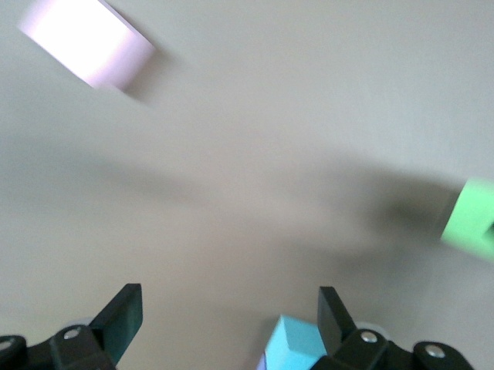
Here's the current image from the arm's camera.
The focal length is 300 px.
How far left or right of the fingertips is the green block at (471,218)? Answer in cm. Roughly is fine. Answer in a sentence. To line the gripper up with the green block at (471,218), it needs to move 22 cm right.
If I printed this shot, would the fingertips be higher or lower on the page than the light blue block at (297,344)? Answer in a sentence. The fingertips are higher in the shot.
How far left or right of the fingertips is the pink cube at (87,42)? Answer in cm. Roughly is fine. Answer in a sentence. To line the gripper up with the pink cube at (87,42), it needs to move 12 cm left.
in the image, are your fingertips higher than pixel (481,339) Yes.
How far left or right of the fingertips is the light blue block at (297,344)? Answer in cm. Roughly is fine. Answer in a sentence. To line the gripper up with the light blue block at (297,344), it needs to move 7 cm right.
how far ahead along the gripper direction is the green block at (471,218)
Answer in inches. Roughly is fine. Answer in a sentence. Measured along the approach axis, the fingertips are short of the green block at (471,218) by 5 in.
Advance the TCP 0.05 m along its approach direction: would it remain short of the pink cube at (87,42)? Yes
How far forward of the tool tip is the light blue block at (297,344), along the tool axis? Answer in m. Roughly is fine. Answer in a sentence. Moving straight along its axis, the tool tip reaches the level of the light blue block at (297,344) after 0.17 m.
